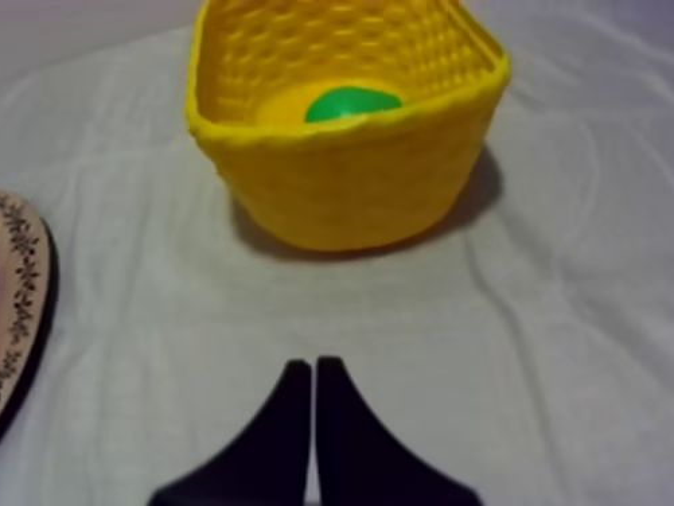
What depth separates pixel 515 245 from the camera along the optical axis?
32.4cm

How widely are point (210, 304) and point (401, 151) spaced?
5.85 inches

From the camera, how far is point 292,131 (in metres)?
0.239

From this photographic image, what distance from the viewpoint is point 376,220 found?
11.80 inches

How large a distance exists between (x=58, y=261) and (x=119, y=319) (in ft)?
0.276

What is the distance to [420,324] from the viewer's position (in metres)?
0.293

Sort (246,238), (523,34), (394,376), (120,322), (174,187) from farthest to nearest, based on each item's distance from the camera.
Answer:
1. (523,34)
2. (174,187)
3. (246,238)
4. (120,322)
5. (394,376)

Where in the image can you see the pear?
[354, 105]

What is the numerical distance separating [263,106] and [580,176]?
0.263 metres

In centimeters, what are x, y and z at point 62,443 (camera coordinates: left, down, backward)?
(15.9, 11.0, -25.8)

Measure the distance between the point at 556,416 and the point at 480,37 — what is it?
228 mm

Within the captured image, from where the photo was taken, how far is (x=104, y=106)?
0.479 m

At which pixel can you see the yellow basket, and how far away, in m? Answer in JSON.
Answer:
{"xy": [339, 182], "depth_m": 0.267}

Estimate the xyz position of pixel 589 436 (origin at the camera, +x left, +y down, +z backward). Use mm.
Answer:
(-132, 96, -239)

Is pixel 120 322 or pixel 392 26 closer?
pixel 120 322

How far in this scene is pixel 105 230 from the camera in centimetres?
36.3

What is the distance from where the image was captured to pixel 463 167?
294mm

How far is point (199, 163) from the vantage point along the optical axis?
0.402 meters

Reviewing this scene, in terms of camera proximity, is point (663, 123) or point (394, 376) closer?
point (394, 376)
